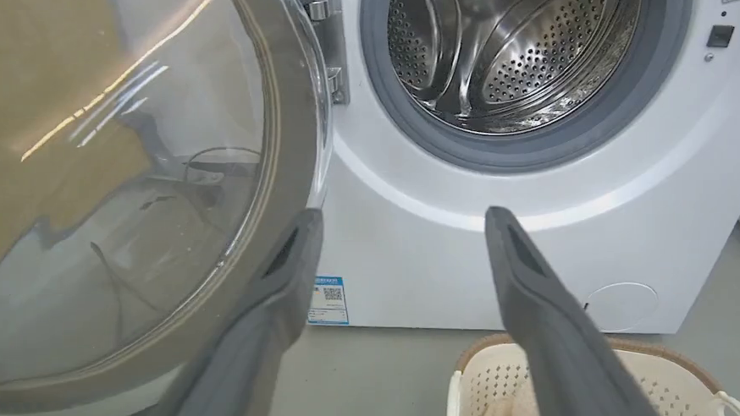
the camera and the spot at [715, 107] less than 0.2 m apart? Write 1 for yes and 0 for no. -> 0
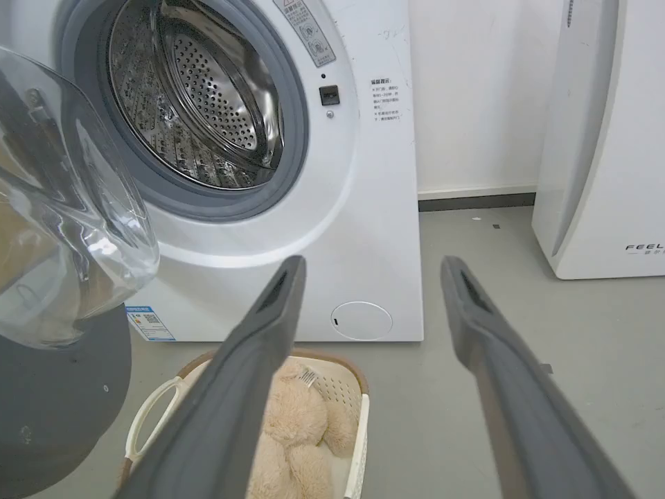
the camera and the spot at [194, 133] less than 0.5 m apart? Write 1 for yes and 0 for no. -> 0
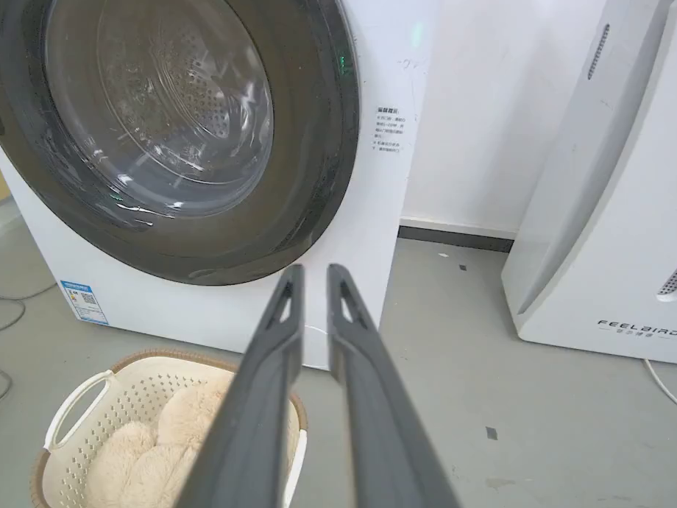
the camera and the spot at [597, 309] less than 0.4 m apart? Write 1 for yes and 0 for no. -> 0
